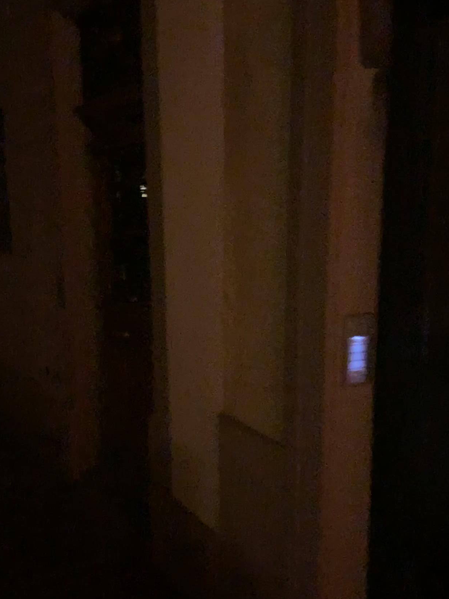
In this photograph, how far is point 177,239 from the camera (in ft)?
7.04

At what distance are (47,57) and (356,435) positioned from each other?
2568 mm

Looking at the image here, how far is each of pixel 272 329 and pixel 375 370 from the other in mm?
322

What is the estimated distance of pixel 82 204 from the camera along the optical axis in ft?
10.2

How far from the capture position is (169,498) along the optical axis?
7.93 feet

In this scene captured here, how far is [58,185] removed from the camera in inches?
125

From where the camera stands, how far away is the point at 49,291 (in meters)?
3.45

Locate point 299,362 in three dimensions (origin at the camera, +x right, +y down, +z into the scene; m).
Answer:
(0.21, 0.18, 1.66)

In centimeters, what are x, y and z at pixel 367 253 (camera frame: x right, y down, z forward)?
(39, -13, 160)

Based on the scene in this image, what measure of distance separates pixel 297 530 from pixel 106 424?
1.85m

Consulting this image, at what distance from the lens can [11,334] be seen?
13.7 ft

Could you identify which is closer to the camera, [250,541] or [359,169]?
[359,169]

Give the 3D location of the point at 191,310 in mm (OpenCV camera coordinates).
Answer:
(-122, 40, 2125)

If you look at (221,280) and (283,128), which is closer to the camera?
(283,128)

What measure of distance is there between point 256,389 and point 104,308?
160 centimetres

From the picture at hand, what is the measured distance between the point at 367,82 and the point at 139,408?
2.08 meters

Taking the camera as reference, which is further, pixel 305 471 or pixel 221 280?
pixel 221 280

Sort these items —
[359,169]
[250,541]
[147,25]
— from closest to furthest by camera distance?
[359,169] → [250,541] → [147,25]

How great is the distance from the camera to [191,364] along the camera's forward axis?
2.17 metres

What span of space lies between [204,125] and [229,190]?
0.83 feet

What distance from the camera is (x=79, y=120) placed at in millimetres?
3038

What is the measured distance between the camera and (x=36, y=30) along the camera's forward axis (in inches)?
124

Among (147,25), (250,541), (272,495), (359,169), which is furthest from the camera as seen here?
(147,25)
